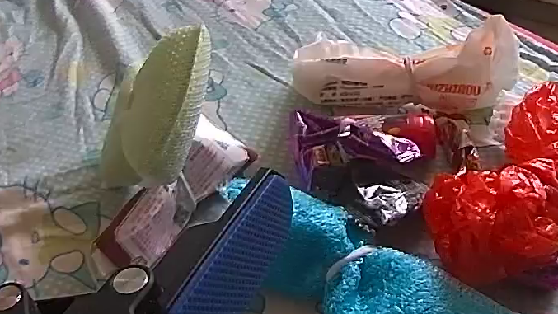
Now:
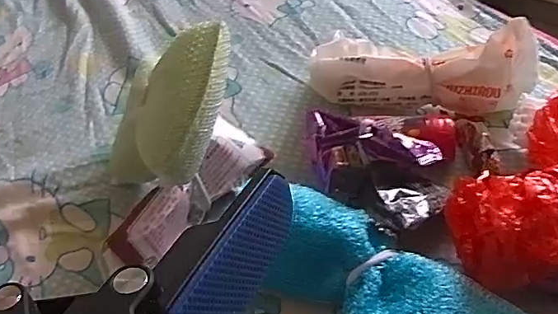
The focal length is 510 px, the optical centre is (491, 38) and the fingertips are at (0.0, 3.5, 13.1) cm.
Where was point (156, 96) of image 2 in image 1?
[141, 100]
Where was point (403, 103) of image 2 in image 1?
[384, 102]
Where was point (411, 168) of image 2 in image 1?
[391, 165]
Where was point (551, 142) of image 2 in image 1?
[528, 137]
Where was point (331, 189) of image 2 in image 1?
[312, 187]
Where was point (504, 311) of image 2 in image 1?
[480, 304]
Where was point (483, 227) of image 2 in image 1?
[459, 222]
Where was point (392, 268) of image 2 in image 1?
[370, 263]
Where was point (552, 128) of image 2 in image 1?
[529, 123]
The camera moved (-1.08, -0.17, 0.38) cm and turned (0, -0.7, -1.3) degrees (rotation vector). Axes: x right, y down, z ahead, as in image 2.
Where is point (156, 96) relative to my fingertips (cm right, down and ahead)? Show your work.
Same point in image 1: (141, 100)
Lens distortion: too large to triangulate
Depth ≈ 21.2 cm
Right of the camera ≈ -16.6 cm
Down from the camera ≈ 2.9 cm
Offset = (right, down, depth) − fingertips = (-16.6, 2.9, 21.2) − (0.0, 3.5, 13.1) = (-16.6, -0.6, 8.1) cm
Between the fingers? no
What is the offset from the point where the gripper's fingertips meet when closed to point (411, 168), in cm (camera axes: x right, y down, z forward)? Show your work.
Same point in image 1: (391, 165)
Lens distortion: too large to triangulate
Depth ≈ 27.3 cm
Right of the camera ≈ -4.4 cm
Down from the camera ≈ 7.2 cm
Offset = (right, down, depth) − fingertips = (-4.4, 7.2, 27.3) − (0.0, 3.5, 13.1) = (-4.4, 3.7, 14.2) cm
Between the fingers? no
